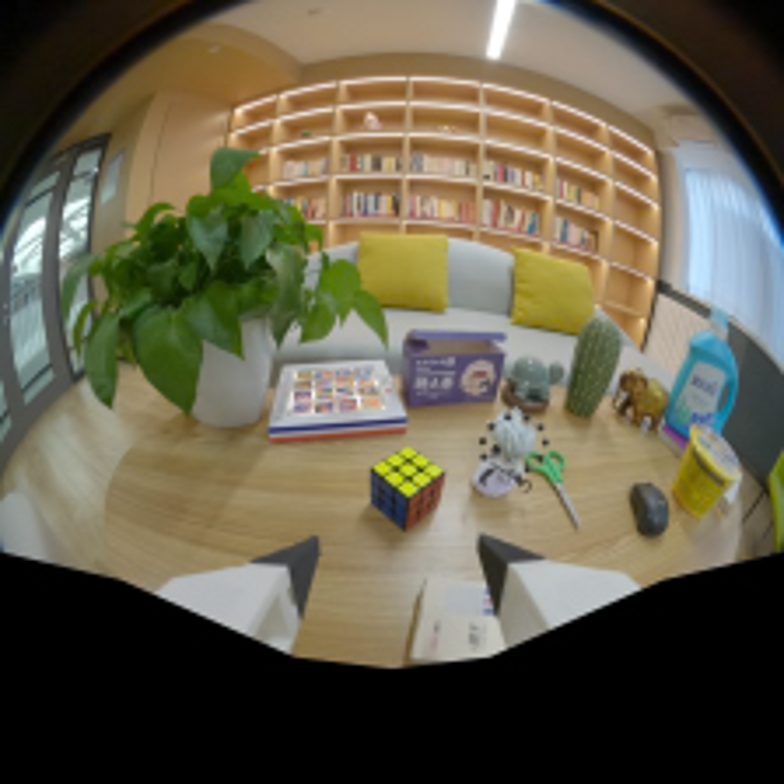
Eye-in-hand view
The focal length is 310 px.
If this photo were printed on clear film and viewed from the front, would the potted plant be on the right or left of the cube at [407, 484]?
left

Making a two-panel strip of the potted plant and the cube at [407, 484] arranged as they are in the photo, which panel goes on the left, the cube at [407, 484] or the potted plant?
the potted plant

